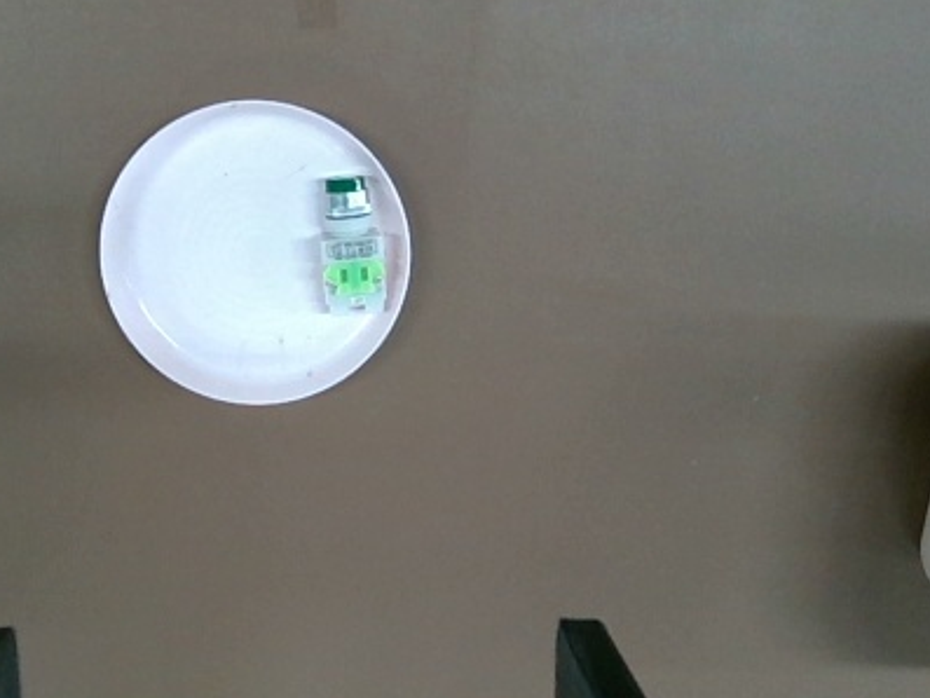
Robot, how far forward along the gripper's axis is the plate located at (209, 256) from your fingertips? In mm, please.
396 millimeters

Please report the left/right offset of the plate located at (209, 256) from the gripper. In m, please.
Left by 0.077 meters

